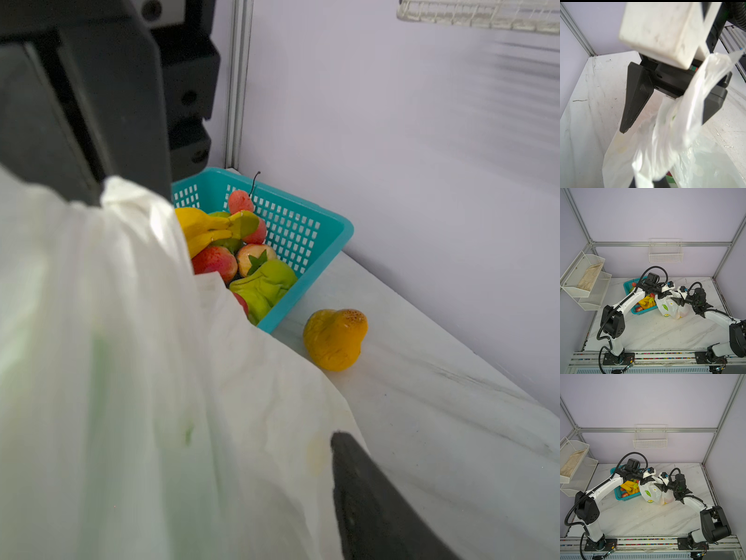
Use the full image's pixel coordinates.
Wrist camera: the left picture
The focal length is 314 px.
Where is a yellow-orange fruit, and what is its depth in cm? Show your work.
Position in the image: (334, 340)
Edges: (335, 309), (335, 371)
Apparent span = 371 - 309 = 62 px
True span ≈ 6.5 cm
Depth = focal length * true span / apparent span = 314 * 6.5 / 62 = 32.9 cm
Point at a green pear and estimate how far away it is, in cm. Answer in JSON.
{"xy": [261, 288], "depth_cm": 38.8}
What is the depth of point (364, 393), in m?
0.35
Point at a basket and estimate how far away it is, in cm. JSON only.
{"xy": [297, 227], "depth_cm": 46.1}
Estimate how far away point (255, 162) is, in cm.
75.1
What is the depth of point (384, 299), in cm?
46.9
